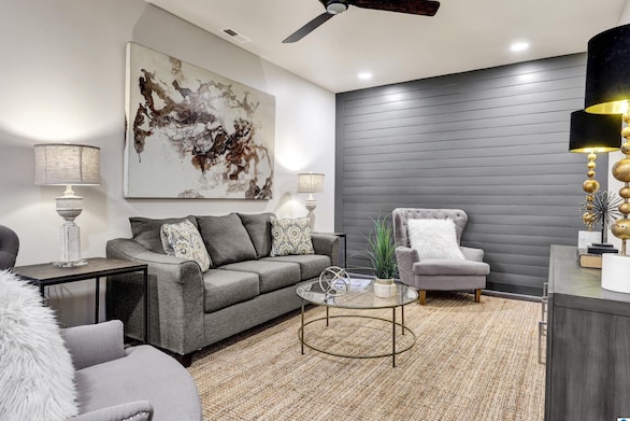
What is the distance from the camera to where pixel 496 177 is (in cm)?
460

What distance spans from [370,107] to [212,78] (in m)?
2.54

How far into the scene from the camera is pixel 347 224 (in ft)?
18.9

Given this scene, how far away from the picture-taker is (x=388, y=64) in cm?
456

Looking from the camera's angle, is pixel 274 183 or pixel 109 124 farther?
pixel 274 183

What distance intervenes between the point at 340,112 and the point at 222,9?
2.81 meters

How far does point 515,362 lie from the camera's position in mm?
2704

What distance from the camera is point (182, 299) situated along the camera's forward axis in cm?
249

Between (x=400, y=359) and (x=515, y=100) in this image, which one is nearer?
(x=400, y=359)

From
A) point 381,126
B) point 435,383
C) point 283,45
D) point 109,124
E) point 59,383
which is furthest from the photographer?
point 381,126

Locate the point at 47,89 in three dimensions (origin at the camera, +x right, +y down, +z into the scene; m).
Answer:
(-1.83, -0.83, 2.61)

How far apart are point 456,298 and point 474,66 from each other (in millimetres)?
2764

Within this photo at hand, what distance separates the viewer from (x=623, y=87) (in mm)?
1274

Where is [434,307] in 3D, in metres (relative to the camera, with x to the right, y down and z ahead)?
(1.26, 1.01, 4.03)

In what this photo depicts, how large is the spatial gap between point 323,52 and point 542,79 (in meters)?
2.49

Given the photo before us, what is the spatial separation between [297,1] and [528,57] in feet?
9.18

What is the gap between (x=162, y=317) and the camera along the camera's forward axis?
2.58 m

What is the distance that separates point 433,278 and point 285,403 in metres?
2.43

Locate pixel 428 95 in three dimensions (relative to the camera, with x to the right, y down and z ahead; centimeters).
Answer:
(150, -152, 504)

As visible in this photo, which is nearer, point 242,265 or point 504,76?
point 242,265

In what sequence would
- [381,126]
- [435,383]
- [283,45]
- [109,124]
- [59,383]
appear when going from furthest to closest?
[381,126], [283,45], [109,124], [435,383], [59,383]

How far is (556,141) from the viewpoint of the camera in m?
4.23

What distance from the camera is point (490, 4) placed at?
315cm
